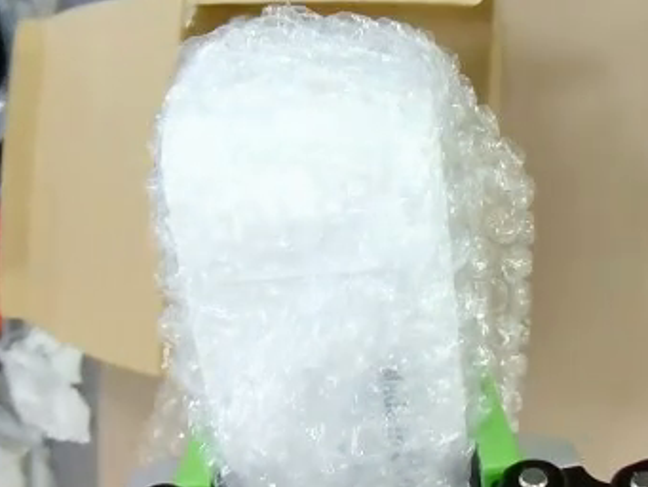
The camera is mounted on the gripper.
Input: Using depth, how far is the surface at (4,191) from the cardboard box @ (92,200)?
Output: About 12 cm.
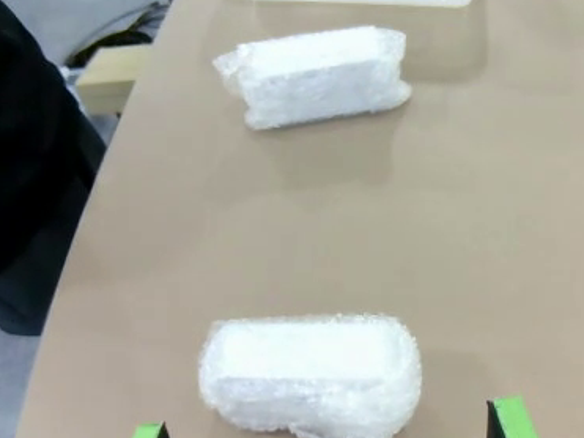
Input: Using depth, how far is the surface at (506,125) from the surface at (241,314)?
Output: About 33 cm.
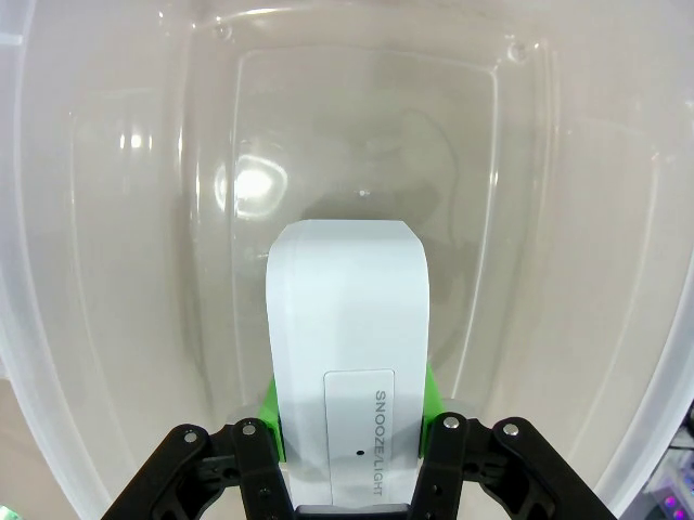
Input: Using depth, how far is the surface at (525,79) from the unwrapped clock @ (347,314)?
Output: About 13 cm.
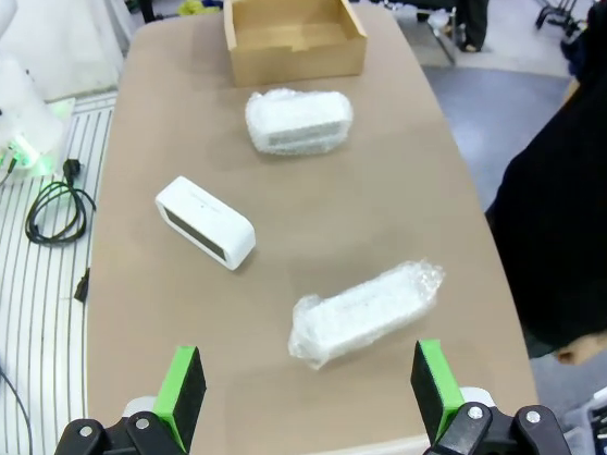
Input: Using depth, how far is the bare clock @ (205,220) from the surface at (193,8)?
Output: About 188 cm.
